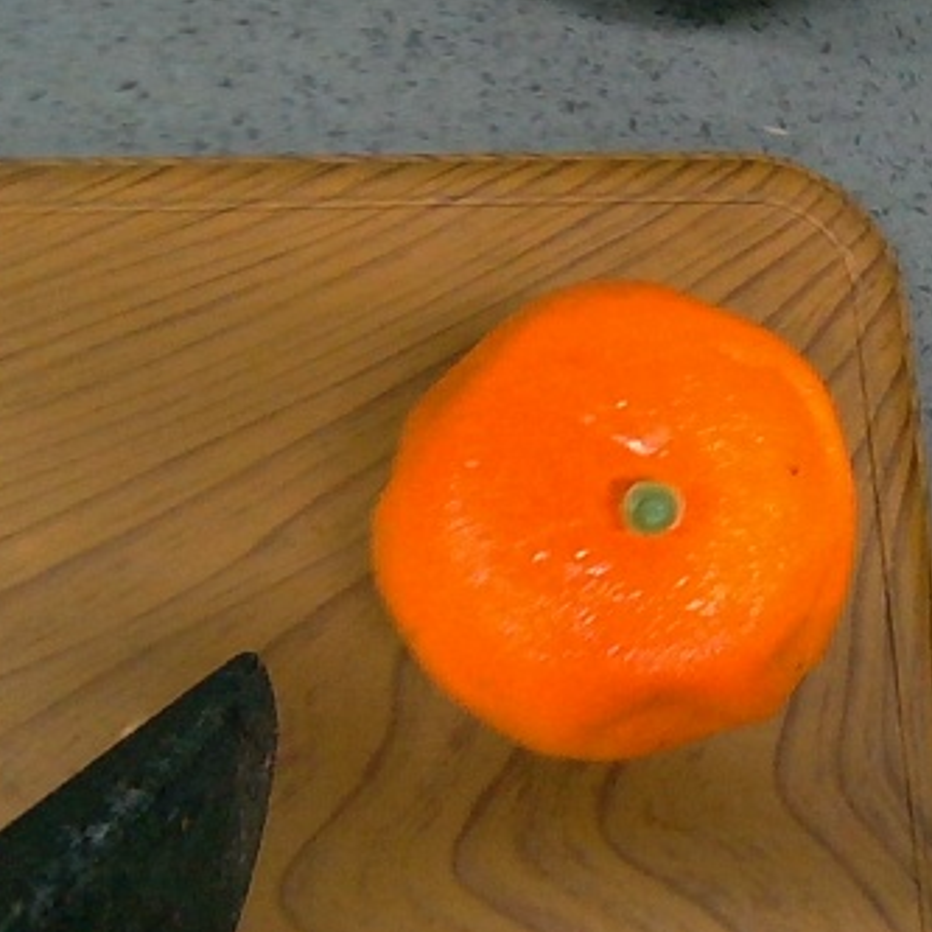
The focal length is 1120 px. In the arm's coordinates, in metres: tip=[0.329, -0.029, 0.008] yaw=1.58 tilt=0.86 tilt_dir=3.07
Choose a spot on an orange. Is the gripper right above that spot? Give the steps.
Orange: at (614, 516)
Going straight down, the gripper lands at: (615, 792)
Error right in the image ≈ -0.008 m
Error up in the image ≈ 0.031 m
Image right, in the arm's axes = (cos(yaw), sin(yaw)) = (cos(1.58), sin(1.58)) = (-0.009, 1.000)
Image up, in the arm's axes = (-sin(yaw), cos(yaw)) = (-1.000, -0.009)
Move = error right · image right + error up · image up = -0.008 · (-0.009, 1.000) + 0.031 · (-1.000, -0.009) = (-0.031, -0.008) m
Goal = tip + move = (0.329, -0.029) + (-0.031, -0.008) = (0.298, -0.037) m
Distance to move = √((-0.031)² + (-0.008)²) = 0.032 m
Lined up (within 0.02 m)? 0.032 ≥ 0.02, so no
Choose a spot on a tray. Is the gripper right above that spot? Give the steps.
Tray: at (65, 412)
Going straight down, the gripper lands at: (615, 792)
Error right in the image ≈ -0.101 m
Error up in the image ≈ 0.062 m
Image right, in the arm's axes = (cos(yaw), sin(yaw)) = (cos(1.58), sin(1.58)) = (-0.009, 1.000)
Image up, in the arm's axes = (-sin(yaw), cos(yaw)) = (-1.000, -0.009)
Move = error right · image right + error up · image up = -0.101 · (-0.009, 1.000) + 0.062 · (-1.000, -0.009) = (-0.061, -0.102) m
Goal = tip + move = (0.329, -0.029) + (-0.061, -0.102) = (0.268, -0.131) m
Distance to move = √((-0.061)² + (-0.102)²) = 0.119 m
Lined up (within 0.02 m)? 0.119 ≥ 0.02, so no
